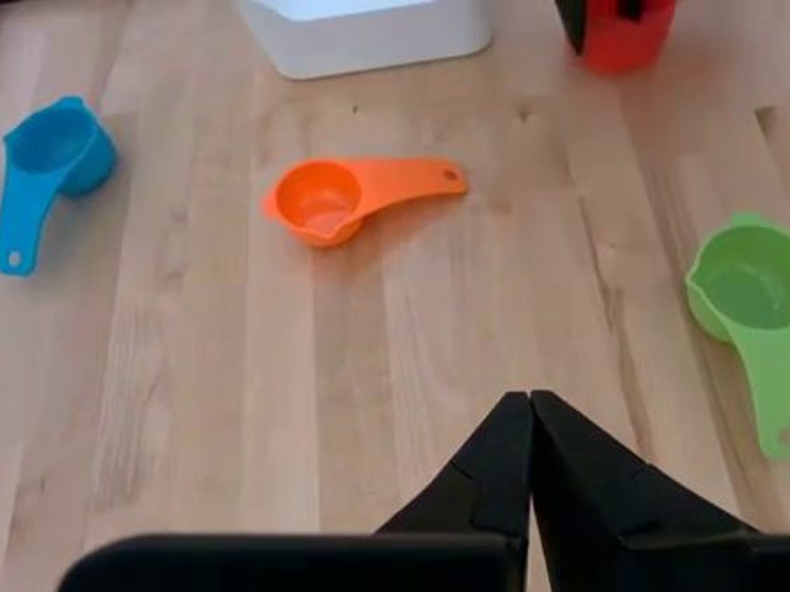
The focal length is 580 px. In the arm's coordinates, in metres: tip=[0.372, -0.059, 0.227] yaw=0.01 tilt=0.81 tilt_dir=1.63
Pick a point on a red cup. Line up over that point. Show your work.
Red cup: at (624, 43)
Spot straight below the gripper: (527, 544)
Gap right in the picture ≈ 0.084 m
Gap up in the picture ≈ 0.338 m
Picture right, in the arm's axes = (cos(yaw), sin(yaw)) = (cos(0.01), sin(0.01)) = (1.000, 0.010)
Picture up, in the arm's axes = (-sin(yaw), cos(yaw)) = (-0.010, 1.000)
Move = gap right × picture right + gap up × picture up = 0.084 × (1.000, 0.010) + 0.338 × (-0.010, 1.000) = (0.081, 0.339) m
New position = tip + move = (0.372, -0.059) + (0.081, 0.339) = (0.453, 0.280) m
Length of the move = √(0.081² + 0.339²) = 0.349 m
Lined up before moving (within 0.02 m)? 0.349 ≥ 0.02, so no
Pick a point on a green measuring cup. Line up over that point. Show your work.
Green measuring cup: at (753, 280)
Spot straight below the gripper: (527, 544)
Gap right in the picture ≈ 0.148 m
Gap up in the picture ≈ 0.151 m
Picture right, in the arm's axes = (cos(yaw), sin(yaw)) = (cos(0.01), sin(0.01)) = (1.000, 0.010)
Picture up, in the arm's axes = (-sin(yaw), cos(yaw)) = (-0.010, 1.000)
Move = gap right × picture right + gap up × picture up = 0.148 × (1.000, 0.010) + 0.151 × (-0.010, 1.000) = (0.146, 0.152) m
New position = tip + move = (0.372, -0.059) + (0.146, 0.152) = (0.518, 0.093) m
Length of the move = √(0.146² + 0.152²) = 0.211 m
Lined up before moving (within 0.02 m)? 0.211 ≥ 0.02, so no
